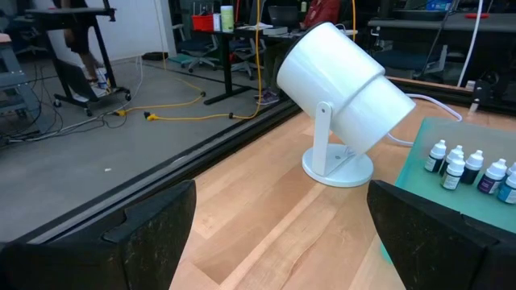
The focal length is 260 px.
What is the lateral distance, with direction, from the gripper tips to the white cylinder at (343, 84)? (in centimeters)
Around 8.3 centimeters to the right.
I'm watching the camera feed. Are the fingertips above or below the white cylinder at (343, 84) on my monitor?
In the picture, the fingertips are below the white cylinder at (343, 84).
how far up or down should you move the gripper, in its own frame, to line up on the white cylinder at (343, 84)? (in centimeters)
Move the gripper 2.1 centimeters up.
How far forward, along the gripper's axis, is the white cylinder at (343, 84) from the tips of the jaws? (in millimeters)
Roughly 208 millimeters.
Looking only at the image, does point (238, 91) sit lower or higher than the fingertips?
Point (238, 91) is higher in the image.
